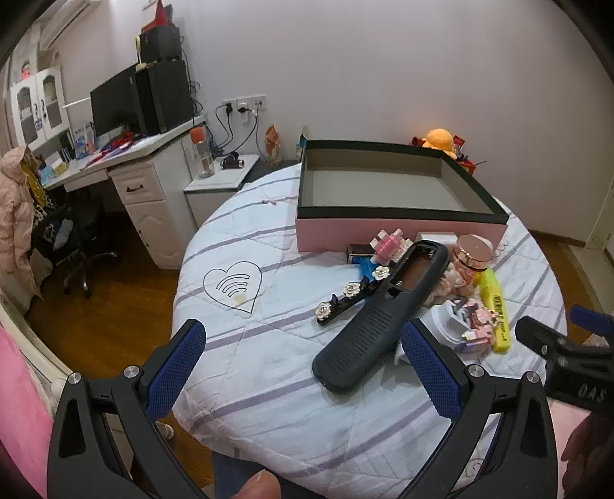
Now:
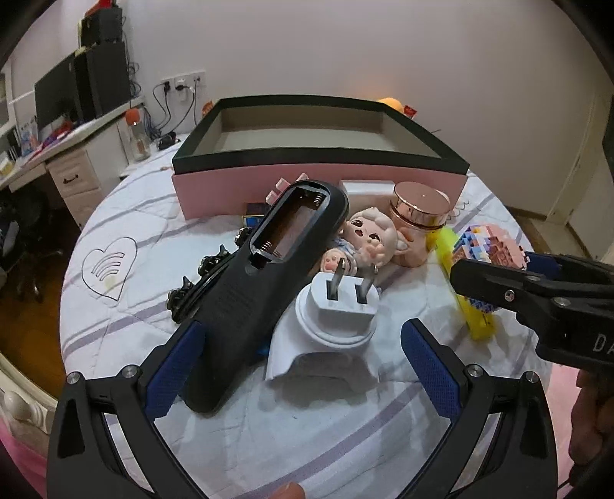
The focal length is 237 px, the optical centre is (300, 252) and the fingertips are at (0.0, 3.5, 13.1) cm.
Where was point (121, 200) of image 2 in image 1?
[228, 226]
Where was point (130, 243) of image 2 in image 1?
[253, 267]
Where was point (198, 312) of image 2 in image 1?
[349, 323]
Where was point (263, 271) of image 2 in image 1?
[397, 298]
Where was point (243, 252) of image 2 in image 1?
[383, 286]
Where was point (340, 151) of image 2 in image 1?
[422, 211]
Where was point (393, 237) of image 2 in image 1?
[454, 276]
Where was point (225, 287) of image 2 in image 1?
[370, 308]
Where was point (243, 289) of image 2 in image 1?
[383, 309]
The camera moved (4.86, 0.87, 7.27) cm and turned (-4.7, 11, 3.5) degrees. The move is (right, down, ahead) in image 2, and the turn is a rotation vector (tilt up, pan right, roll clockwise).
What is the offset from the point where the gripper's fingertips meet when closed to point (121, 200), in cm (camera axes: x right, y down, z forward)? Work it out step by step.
Match in image 1: (228, 226)
Lens distortion: too large to triangulate
Estimated depth ≈ 21.0 cm
Right of the camera ≈ -20.6 cm
Down from the camera ≈ -6.0 cm
From the fingertips = (right, down, depth) - fingertips = (-20.6, -6.0, 21.0) - (0.0, 3.5, 13.1) = (-20.6, -9.5, 7.9) cm
If I closed now, would that point be between the fingertips? no
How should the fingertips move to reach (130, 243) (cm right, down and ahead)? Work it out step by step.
Match in image 1: (253, 267)
Lens distortion: too large to triangulate
Estimated depth ≈ 16.7 cm
Right of the camera ≈ -14.8 cm
Down from the camera ≈ -0.8 cm
From the fingertips = (right, down, depth) - fingertips = (-14.8, -0.8, 16.7) - (0.0, 3.5, 13.1) = (-14.8, -4.3, 3.6) cm
If I closed now, would that point be between the fingertips? no
